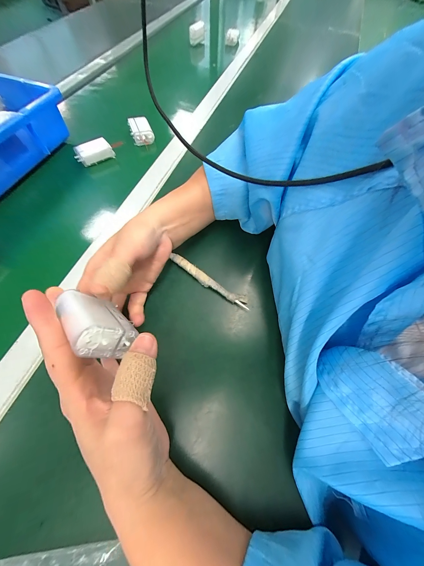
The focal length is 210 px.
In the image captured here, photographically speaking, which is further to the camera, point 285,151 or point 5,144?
point 5,144

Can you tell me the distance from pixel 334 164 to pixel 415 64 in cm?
6.7

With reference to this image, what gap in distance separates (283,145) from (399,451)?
258 mm

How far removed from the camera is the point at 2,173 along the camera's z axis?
31.9 cm

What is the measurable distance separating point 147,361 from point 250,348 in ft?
0.503

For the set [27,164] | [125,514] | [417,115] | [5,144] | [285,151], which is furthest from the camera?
[27,164]

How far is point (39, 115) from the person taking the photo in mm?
329

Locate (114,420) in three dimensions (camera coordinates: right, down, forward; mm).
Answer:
(-55, 78, 120)

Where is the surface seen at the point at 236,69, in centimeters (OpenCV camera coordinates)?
(6.7, -58.6, 58.0)

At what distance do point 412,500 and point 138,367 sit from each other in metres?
0.163

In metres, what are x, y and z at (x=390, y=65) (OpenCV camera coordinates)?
(0.129, -0.157, 0.153)

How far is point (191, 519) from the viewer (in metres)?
0.135

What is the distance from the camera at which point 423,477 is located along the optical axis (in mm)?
112

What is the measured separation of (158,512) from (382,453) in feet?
0.460

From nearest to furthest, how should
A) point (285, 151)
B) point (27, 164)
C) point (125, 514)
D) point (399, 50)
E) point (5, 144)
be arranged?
point (125, 514), point (399, 50), point (285, 151), point (5, 144), point (27, 164)

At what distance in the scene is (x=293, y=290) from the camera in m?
0.200

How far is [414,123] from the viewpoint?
96 mm

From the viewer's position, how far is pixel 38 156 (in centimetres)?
36.1

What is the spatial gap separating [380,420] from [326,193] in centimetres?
17.5

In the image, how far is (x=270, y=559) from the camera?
0.449 feet

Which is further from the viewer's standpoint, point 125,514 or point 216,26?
point 216,26

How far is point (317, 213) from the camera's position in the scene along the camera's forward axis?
0.196 m

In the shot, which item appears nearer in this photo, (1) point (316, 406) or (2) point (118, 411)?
(2) point (118, 411)
